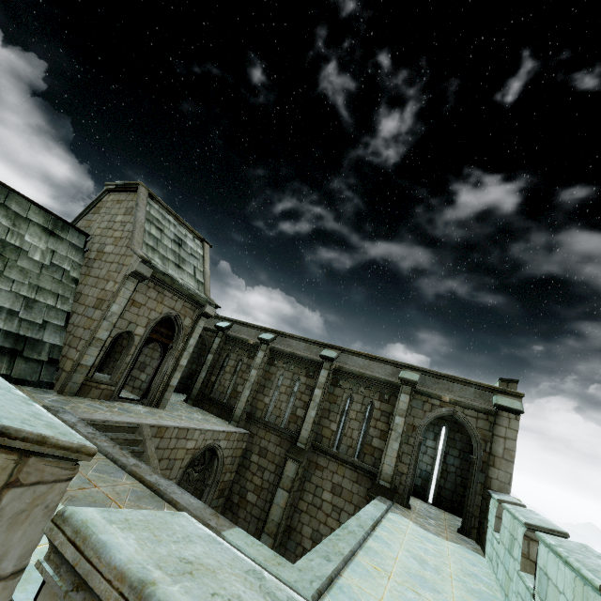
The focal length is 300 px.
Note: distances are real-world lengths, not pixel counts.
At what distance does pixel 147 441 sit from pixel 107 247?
746 cm

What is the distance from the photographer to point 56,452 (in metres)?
1.70

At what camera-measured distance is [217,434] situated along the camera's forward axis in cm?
1262

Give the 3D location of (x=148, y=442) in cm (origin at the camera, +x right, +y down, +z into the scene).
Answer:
(-459, 431, 909)

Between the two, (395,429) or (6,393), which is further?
(395,429)

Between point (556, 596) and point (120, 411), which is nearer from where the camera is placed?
point (556, 596)

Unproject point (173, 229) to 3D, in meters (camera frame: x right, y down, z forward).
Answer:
(-5.86, -3.27, 13.84)

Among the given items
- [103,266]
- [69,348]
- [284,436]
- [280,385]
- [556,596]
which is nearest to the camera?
[556,596]

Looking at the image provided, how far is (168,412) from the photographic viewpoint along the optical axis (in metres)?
12.4

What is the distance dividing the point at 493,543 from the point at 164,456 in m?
10.2

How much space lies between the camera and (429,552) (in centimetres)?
739

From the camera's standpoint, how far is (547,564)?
448 centimetres

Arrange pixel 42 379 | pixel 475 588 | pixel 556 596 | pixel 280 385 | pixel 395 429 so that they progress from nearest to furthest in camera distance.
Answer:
pixel 556 596 < pixel 475 588 < pixel 42 379 < pixel 395 429 < pixel 280 385

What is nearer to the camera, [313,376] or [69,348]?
[69,348]

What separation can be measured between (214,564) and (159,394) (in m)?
13.0

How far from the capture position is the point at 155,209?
1312 centimetres

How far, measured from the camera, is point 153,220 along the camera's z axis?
500 inches

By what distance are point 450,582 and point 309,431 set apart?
7.72 metres

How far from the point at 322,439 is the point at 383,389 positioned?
11.6ft

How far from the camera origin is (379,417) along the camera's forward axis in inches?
508

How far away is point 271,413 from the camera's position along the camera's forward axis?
1480 cm

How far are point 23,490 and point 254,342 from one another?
49.3ft

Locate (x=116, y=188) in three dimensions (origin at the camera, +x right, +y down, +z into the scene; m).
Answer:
(-8.04, -4.92, 13.16)
